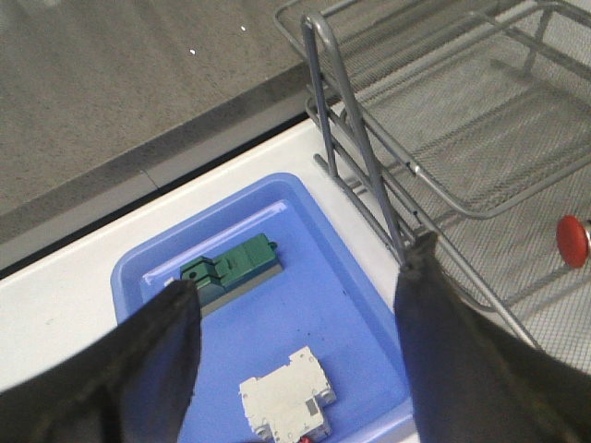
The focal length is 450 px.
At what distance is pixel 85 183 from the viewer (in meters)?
0.599

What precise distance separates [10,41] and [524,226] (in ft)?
3.270

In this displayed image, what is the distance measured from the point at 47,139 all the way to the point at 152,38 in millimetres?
248

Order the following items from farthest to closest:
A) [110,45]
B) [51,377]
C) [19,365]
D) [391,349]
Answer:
[110,45], [19,365], [391,349], [51,377]

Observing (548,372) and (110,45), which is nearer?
(548,372)

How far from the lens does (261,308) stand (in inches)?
19.58

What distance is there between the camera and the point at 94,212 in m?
0.643

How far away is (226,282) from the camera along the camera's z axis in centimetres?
49.4

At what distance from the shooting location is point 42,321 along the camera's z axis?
0.576 m

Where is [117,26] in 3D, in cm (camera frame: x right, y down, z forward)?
(-32.7, -32.0, 83.6)

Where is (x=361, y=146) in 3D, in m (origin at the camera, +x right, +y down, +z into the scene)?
(0.055, -0.046, 0.380)

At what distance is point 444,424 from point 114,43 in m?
0.847

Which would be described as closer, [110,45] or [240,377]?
[240,377]

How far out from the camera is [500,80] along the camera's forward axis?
23.20 inches

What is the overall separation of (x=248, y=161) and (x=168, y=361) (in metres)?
0.578

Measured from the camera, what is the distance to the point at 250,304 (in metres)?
0.505

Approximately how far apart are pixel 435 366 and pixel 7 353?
62.2 cm

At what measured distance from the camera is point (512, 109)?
55.3 cm

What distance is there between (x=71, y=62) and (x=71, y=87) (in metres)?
0.086

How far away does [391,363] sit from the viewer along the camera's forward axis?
16.64 inches

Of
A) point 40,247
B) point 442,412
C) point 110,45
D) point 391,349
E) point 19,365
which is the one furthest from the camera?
point 110,45

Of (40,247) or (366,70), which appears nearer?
(366,70)

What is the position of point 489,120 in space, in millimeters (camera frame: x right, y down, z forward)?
(235, -98, 554)
